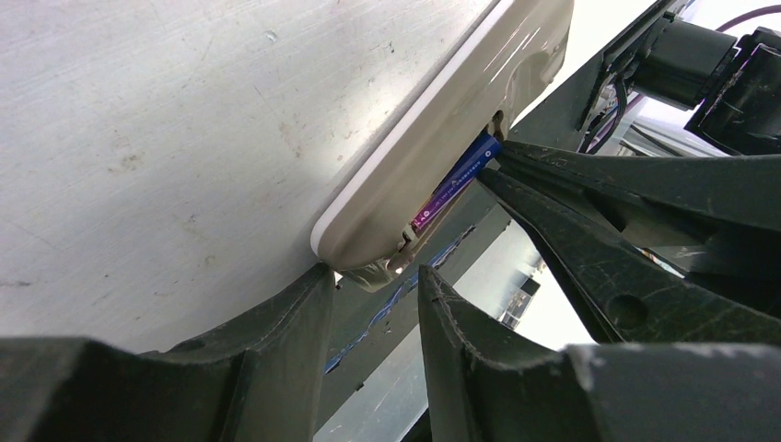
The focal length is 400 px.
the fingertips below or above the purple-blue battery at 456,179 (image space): below
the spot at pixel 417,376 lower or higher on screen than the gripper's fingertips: lower
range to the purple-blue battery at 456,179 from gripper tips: 4.5 centimeters
